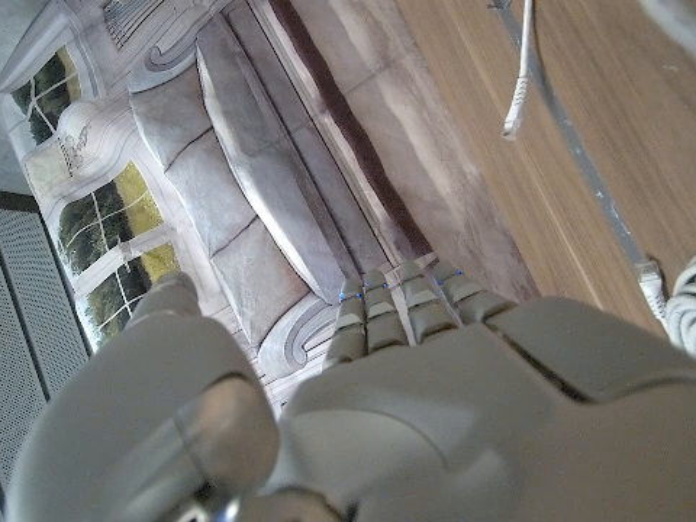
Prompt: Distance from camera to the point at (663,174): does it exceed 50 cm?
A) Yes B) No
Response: B

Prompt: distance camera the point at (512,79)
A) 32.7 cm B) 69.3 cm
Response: A

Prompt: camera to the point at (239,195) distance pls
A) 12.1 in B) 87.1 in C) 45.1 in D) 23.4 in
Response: D

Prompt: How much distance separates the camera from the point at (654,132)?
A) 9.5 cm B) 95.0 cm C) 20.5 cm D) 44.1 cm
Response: C

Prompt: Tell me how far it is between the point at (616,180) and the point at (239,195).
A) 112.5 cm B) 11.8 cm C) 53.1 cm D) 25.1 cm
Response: C

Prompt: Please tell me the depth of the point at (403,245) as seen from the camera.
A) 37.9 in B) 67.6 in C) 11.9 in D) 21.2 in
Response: D

